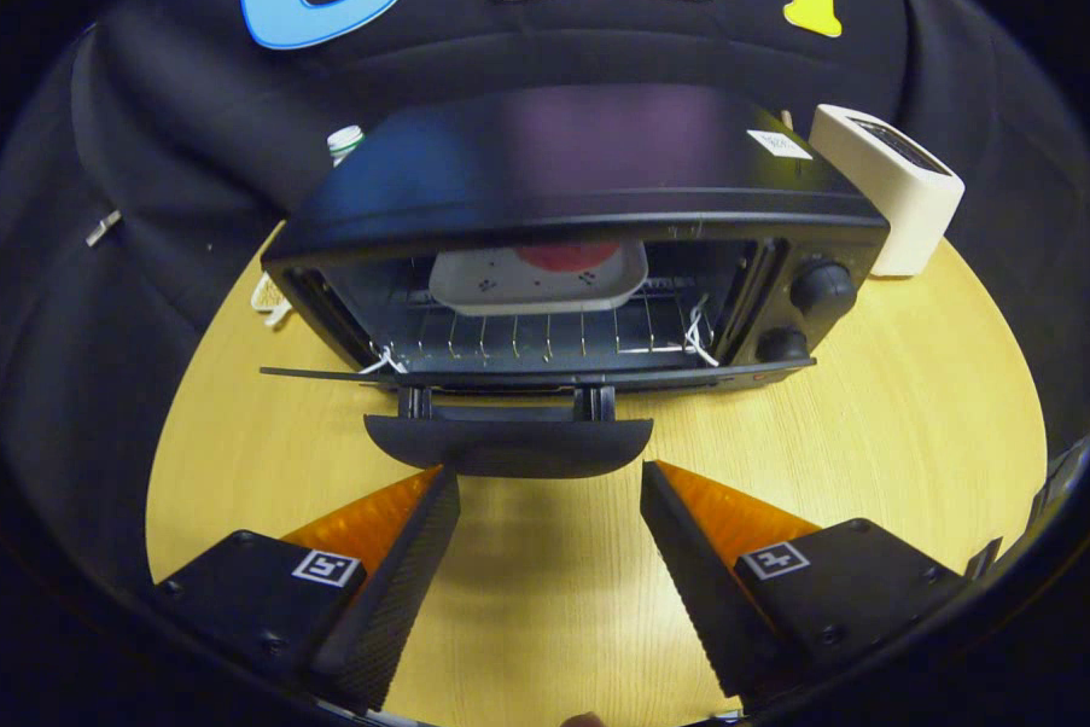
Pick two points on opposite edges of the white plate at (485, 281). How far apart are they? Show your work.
Physical size ≈ 15.1 cm
Edge pixels: (429, 285), (648, 274)
Size in the image = √((648 − 429)² + (285 − 274)²) = 219 px
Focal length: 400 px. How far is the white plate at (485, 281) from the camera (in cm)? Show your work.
Distance = focal length × physical size ÷ size in the image = 400 × 15.1 ÷ 219 = 27.6 cm
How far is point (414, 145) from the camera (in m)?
0.212
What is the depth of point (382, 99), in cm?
54.3
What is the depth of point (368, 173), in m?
0.195
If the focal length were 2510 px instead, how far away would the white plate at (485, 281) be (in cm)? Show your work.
Distance = focal length × physical size ÷ size in the image = 2510 × 15.1 ÷ 219 = 173.1 cm
